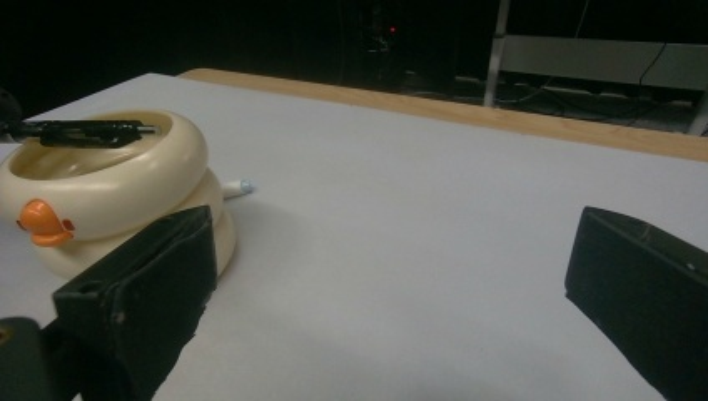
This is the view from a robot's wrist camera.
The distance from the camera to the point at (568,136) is 39cm.
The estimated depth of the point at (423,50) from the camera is 184cm.
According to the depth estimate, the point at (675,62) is 131cm from the camera.
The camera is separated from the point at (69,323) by 5cm.
